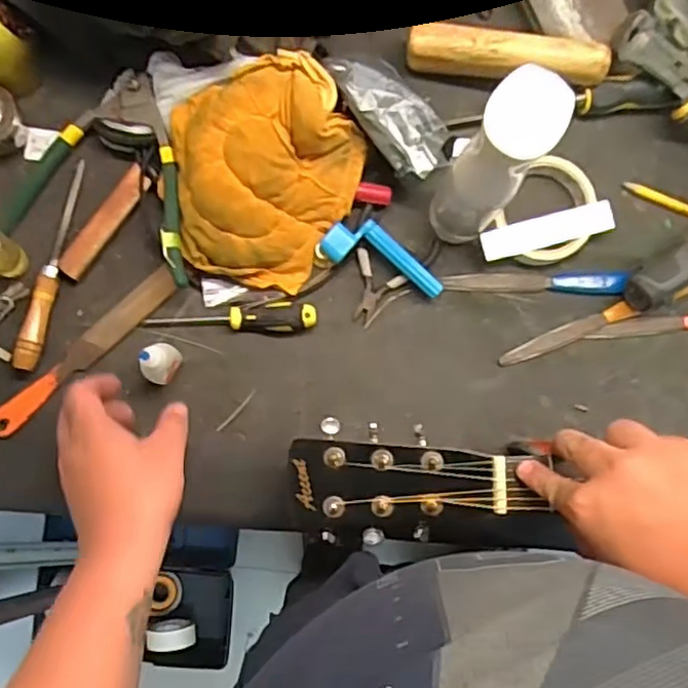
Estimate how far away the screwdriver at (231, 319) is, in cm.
57.4
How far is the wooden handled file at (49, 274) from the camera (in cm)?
56.7
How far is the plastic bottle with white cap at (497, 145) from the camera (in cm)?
50.1
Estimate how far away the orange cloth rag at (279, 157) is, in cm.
55.2
